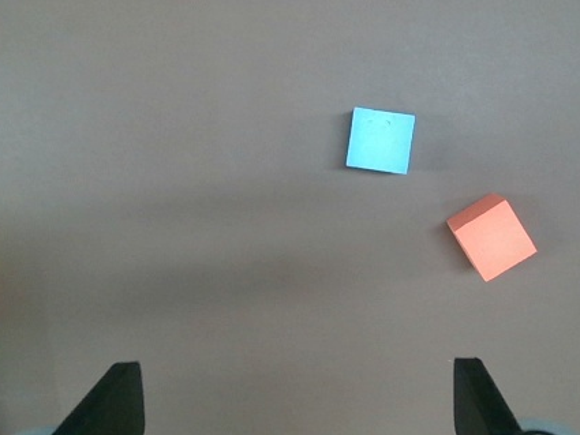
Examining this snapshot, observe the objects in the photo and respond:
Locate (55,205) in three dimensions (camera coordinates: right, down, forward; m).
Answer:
(-0.266, -0.015, 0.624)

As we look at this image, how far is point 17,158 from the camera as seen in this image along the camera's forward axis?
620mm

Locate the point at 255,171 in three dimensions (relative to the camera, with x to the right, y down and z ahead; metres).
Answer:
(-0.037, -0.052, 0.591)

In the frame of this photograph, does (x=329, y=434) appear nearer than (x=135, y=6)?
No

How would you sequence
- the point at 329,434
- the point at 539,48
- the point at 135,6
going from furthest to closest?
the point at 329,434 > the point at 135,6 > the point at 539,48

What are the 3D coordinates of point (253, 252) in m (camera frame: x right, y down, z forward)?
(-0.040, 0.039, 0.607)

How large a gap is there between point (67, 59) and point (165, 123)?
0.131 m

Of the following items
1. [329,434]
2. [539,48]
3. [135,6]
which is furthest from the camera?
[329,434]

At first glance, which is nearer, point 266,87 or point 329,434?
point 266,87

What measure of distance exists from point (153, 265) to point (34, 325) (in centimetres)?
16.1

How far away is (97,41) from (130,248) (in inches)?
9.23

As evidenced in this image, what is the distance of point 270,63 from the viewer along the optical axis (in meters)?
0.569

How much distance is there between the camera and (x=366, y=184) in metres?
0.580

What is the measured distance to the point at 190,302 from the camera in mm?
624

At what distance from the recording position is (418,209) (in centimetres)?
57.8

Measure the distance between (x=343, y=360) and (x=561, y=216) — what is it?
294mm

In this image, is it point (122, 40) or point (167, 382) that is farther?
point (167, 382)

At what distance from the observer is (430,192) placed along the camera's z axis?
1.880ft

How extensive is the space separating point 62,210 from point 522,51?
1.778 feet

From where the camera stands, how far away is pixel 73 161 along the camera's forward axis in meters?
0.613

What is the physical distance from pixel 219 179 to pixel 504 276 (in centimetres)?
33.6

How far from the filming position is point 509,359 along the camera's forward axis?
1.946ft

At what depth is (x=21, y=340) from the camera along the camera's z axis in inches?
25.80
